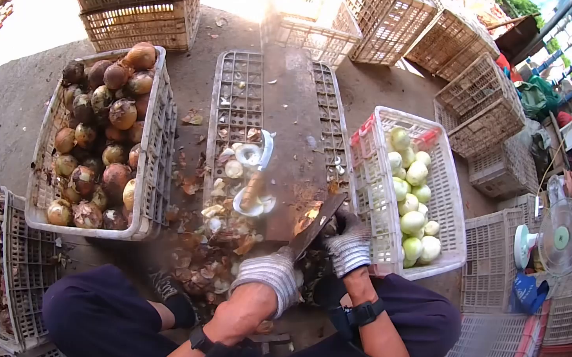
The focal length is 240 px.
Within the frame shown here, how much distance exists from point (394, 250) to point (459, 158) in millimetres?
1040

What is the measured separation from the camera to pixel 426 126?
29.49 inches

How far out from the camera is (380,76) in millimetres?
1150

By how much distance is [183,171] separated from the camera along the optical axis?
2.393ft

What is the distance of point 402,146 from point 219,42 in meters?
0.887

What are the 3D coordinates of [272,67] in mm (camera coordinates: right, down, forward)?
(-31, -292, 585)

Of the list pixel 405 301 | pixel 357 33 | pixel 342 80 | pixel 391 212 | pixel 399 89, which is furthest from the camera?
pixel 399 89

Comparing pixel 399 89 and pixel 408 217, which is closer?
pixel 408 217

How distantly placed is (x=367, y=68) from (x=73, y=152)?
132.3cm

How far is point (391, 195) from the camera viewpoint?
0.590 meters

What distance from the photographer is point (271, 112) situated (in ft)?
1.789

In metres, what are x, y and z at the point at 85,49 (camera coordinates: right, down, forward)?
(-0.993, -0.662, 0.767)

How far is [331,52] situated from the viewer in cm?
86.7

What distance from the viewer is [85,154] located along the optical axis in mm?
512

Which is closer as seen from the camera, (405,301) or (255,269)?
(255,269)

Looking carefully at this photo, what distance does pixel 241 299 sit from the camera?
28.4cm

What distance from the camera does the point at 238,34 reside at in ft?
3.254

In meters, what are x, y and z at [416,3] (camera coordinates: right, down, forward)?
(0.588, -0.743, 0.718)

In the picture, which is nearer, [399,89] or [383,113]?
[383,113]

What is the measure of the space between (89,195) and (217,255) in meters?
0.407

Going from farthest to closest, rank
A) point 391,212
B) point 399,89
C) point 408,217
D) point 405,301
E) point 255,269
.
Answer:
1. point 399,89
2. point 408,217
3. point 391,212
4. point 405,301
5. point 255,269

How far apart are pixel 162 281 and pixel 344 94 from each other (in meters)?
1.020

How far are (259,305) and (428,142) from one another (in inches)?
34.06
